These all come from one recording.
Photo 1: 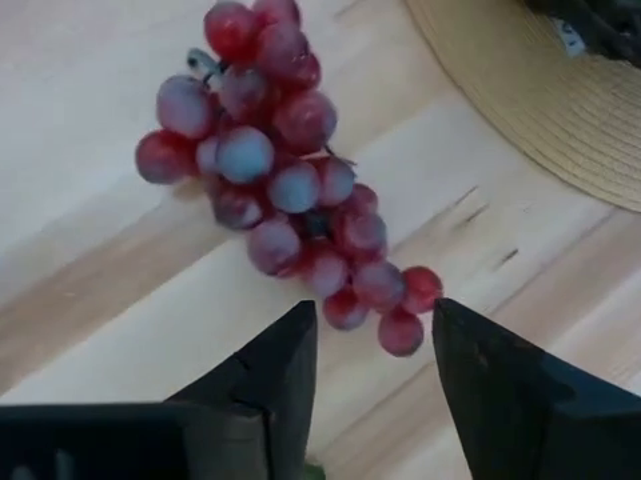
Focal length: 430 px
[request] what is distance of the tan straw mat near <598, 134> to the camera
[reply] Roughly 20.8 centimetres from the viewpoint.
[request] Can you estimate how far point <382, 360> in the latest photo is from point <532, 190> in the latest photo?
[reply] They're about 10.8 centimetres apart.
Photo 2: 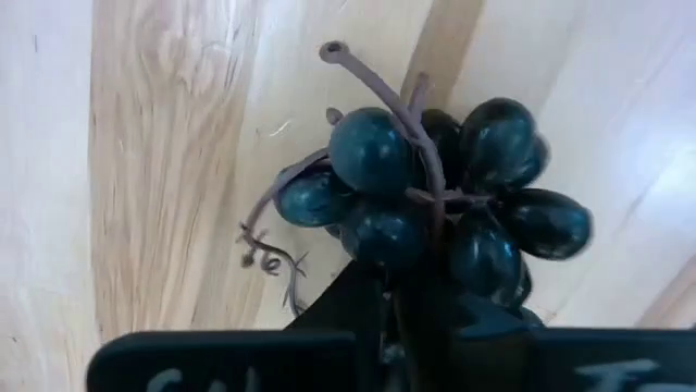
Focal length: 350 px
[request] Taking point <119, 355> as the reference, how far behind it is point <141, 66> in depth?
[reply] Roughly 6.8 centimetres farther from the camera.
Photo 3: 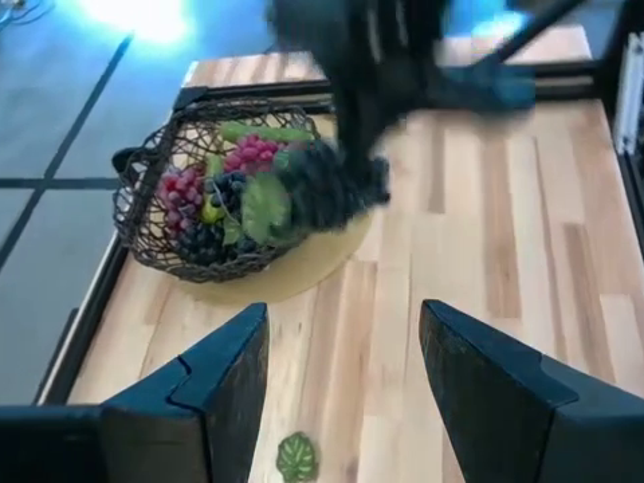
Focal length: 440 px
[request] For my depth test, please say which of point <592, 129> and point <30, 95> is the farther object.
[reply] Point <30, 95> lies farther out.
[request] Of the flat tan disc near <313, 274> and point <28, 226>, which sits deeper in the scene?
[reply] Point <28, 226>, by depth.
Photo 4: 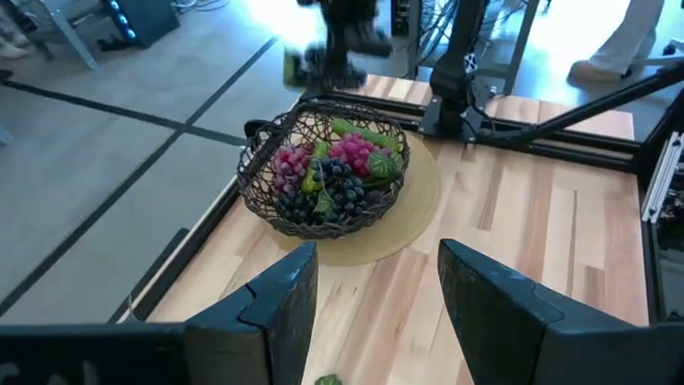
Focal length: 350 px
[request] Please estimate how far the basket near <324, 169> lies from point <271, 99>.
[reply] 198.7 centimetres or so.
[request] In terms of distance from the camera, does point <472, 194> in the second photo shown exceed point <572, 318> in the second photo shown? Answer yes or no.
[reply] No.
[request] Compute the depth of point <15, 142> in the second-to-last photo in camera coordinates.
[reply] 237.1 centimetres.
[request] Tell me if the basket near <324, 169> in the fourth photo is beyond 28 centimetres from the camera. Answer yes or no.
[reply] Yes.
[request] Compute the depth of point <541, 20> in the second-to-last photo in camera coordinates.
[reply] It's about 61.4 centimetres away.
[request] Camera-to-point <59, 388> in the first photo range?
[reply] About 17.0 centimetres from the camera.
